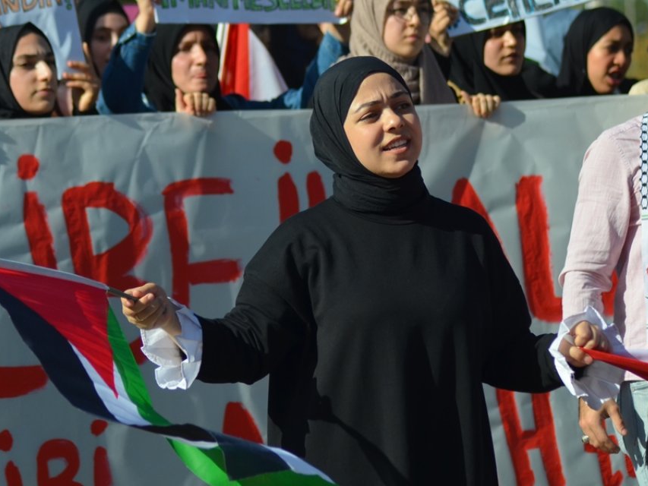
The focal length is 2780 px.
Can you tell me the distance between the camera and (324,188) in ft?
30.6

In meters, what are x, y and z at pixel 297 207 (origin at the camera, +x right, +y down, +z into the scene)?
(-0.09, -0.12, 9.24)

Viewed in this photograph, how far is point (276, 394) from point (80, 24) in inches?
257

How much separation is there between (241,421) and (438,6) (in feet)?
7.82

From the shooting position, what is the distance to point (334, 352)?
5.69 m

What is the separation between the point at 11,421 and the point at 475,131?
208cm

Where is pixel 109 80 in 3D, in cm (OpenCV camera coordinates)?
(-76, -58, 987)

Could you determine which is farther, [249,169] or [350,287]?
[249,169]

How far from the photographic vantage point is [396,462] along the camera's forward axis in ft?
18.5

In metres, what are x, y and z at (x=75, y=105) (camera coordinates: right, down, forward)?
(-0.96, -0.53, 10.69)

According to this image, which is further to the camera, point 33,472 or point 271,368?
point 33,472

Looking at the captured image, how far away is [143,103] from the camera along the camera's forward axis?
32.7 ft

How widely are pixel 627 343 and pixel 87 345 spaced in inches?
72.2

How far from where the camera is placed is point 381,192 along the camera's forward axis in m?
5.84

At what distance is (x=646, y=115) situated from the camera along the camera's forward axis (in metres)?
7.32

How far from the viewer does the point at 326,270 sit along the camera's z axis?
5758mm

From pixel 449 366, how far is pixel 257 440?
11.0ft

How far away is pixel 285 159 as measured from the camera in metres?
9.24

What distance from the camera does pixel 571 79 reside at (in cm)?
1236

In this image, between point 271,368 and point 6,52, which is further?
point 6,52

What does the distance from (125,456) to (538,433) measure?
58.4 inches
